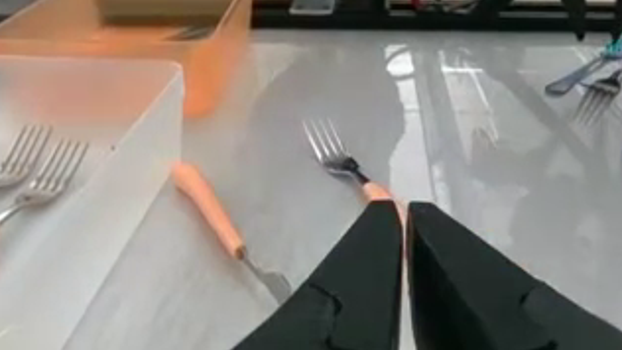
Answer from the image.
[request] Find the real distance, not the image one, between the spot at pixel x=119, y=175 and the spot at pixel x=124, y=225.
[reply] roughly 3.7 centimeters
[request] Can you tell if the spot at pixel x=160, y=0 is closer to the camera than the spot at pixel x=124, y=225?
[reply] no
[request] Depth to the spot at pixel x=160, y=160, please.
[reply] roughly 43.1 centimeters
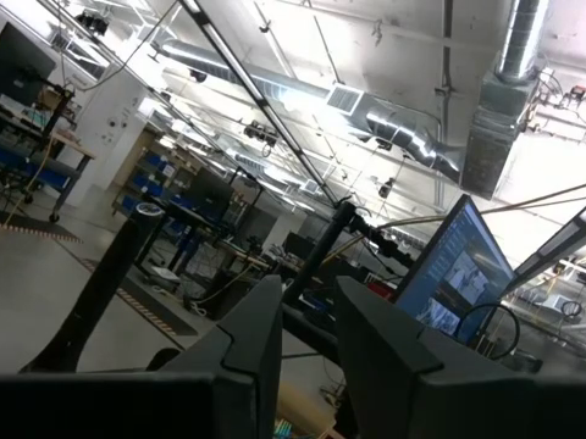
[request] Find the real distance, not the image one, between the spot at pixel x=504, y=94 and the spot at pixel x=329, y=178.
[reply] roughly 324.5 centimeters
[request] Can you tell if the spot at pixel x=504, y=94 is closer to the camera than the spot at pixel x=173, y=120?
[reply] yes
[request] Depth to the spot at pixel x=198, y=129, please.
[reply] roughly 583.7 centimeters
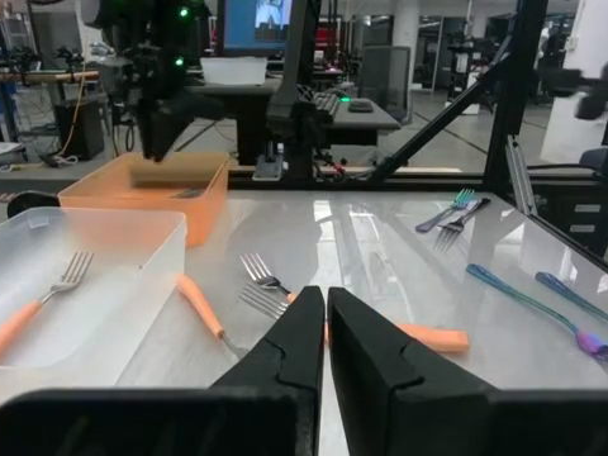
[request] Find the real distance, not the image one, between the spot at pixel x=58, y=28 and the spot at pixel x=475, y=41.
[reply] roughly 407.8 centimeters
[request] Can you tell if the spot at pixel x=552, y=275 is closer to the camera than the spot at pixel x=475, y=41?
[reply] yes
[request] Depth to the spot at pixel x=14, y=385, please.
[reply] roughly 24.0 centimeters
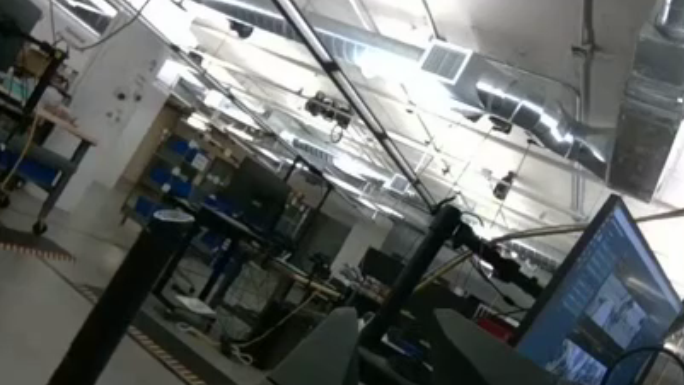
[request] Find the real distance, not the image one, between the spot at pixel x=24, y=79 and the spot at pixel x=679, y=77.
[reply] roughly 347.3 centimeters
[request] Can you tell if the spot at pixel x=679, y=77 is closer to the camera than the spot at pixel x=451, y=50?
[reply] yes
[request] Depth to the spot at pixel x=623, y=24, please.
[reply] roughly 317.5 centimeters
